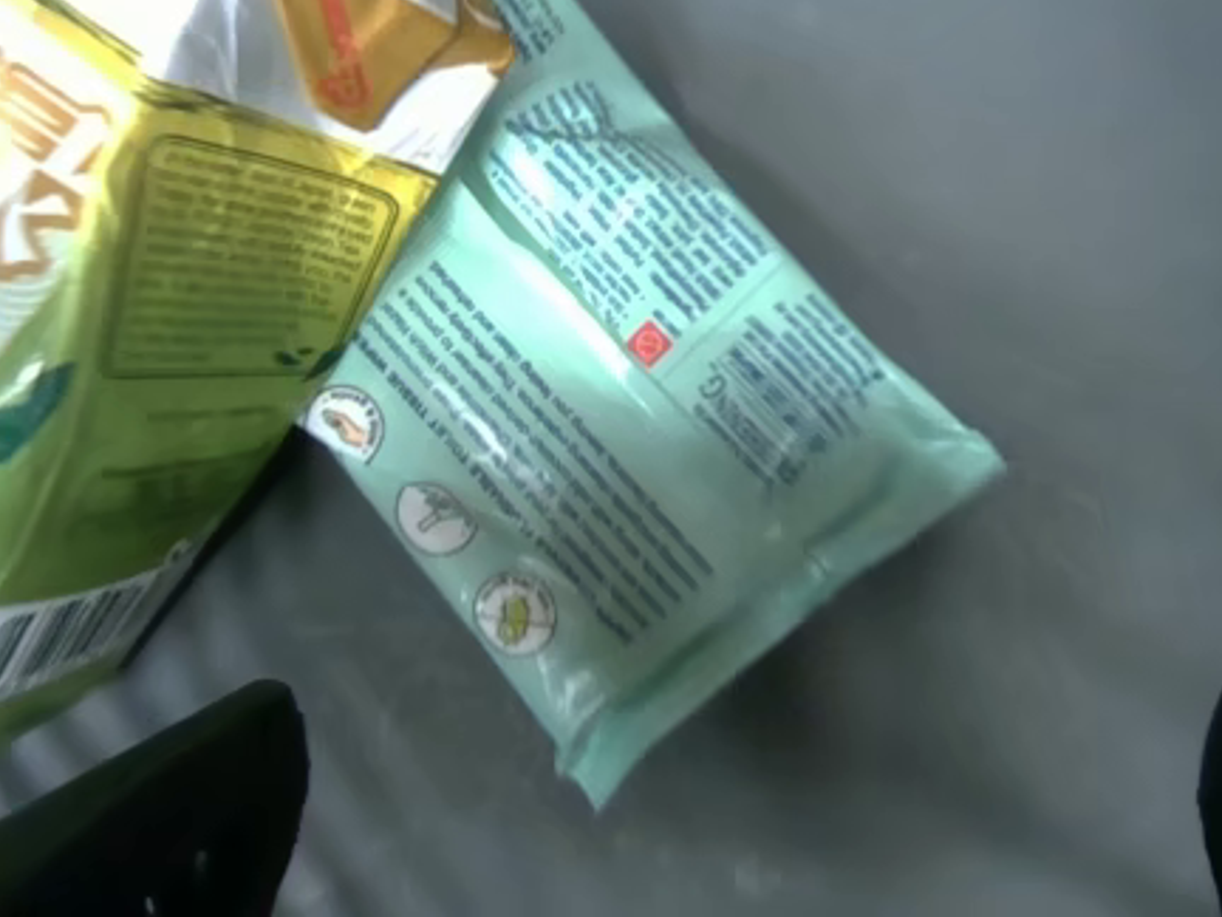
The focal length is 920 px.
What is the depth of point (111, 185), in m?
0.09
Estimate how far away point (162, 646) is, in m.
0.15
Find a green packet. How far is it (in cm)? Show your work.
Pixel: (643, 451)
Opposite edges: (372, 499), (723, 187)
Size in pixels = sqrt((723 - 372)^2 + (499 - 187)^2) = 470 px
True size ≈ 7.0 cm
Distance = focal length * true size / size in pixels = 920 * 7.0 / 470 = 13.7 cm
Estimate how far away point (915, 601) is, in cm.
15.6
